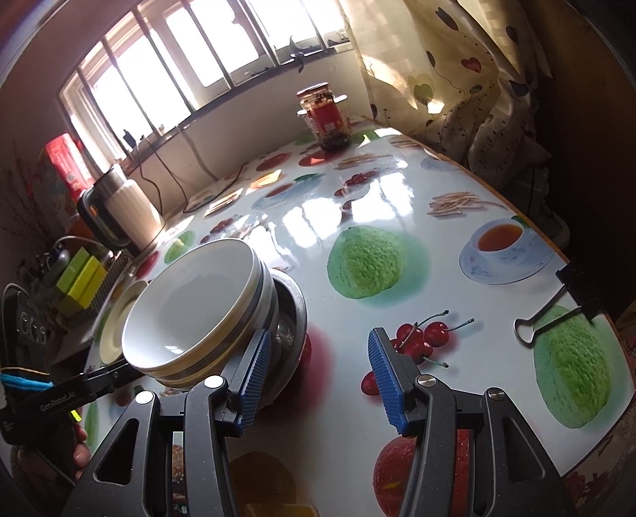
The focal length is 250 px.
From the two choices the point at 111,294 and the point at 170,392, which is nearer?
the point at 170,392

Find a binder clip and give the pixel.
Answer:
(557, 310)

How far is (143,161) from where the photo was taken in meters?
0.589

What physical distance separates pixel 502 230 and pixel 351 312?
15.6cm

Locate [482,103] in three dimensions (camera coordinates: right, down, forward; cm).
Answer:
(37.5, -37.7, 36.1)

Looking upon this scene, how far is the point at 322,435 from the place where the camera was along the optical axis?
0.130m

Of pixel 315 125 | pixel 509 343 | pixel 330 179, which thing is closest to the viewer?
pixel 509 343

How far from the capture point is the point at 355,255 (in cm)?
22.7

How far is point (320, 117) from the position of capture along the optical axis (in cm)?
38.6

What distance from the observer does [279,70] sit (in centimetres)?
49.5

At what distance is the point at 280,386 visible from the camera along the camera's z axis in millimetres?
129

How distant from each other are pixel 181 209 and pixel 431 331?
2.293 ft

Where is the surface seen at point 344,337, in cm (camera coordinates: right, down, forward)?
(2.0, 4.9, 17.5)

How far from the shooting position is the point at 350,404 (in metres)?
0.139

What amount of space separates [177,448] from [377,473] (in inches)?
6.86

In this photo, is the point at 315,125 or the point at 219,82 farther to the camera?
the point at 219,82

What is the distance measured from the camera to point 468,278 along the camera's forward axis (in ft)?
0.530

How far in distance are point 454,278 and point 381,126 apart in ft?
1.464
